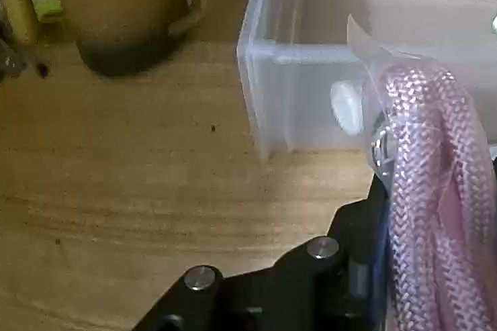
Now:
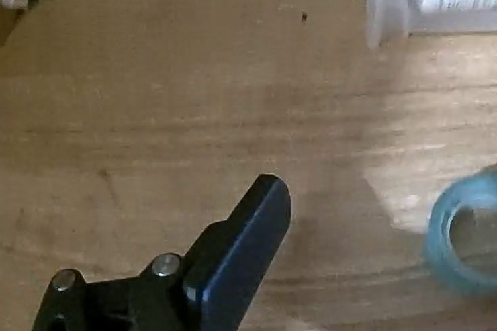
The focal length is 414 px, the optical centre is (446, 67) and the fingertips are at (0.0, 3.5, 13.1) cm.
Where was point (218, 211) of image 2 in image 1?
[142, 283]
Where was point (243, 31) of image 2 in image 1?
[165, 137]
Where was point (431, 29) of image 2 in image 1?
[311, 148]
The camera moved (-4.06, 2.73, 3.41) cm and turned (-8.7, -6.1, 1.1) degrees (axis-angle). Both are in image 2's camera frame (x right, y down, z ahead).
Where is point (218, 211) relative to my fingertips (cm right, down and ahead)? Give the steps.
Same point in image 1: (142, 283)
Lens distortion: too large to triangulate
Depth by eye ≈ 12.1 cm
Right of the camera ≈ -7.9 cm
Down from the camera ≈ 5.0 cm
From the fingertips = (right, down, depth) − fingertips = (-7.9, 5.0, 12.1) − (0.0, 3.5, 13.1) = (-7.9, 1.5, -1.0) cm
Between the fingers? no
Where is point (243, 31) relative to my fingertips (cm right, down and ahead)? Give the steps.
Same point in image 1: (165, 137)
Lens distortion: too large to triangulate
Depth by eye ≈ 17.0 cm
Right of the camera ≈ -9.2 cm
Down from the camera ≈ -1.6 cm
From the fingertips = (right, down, depth) − fingertips = (-9.2, -1.6, 17.0) − (0.0, 3.5, 13.1) = (-9.2, -5.1, 3.9) cm
Between the fingers? no
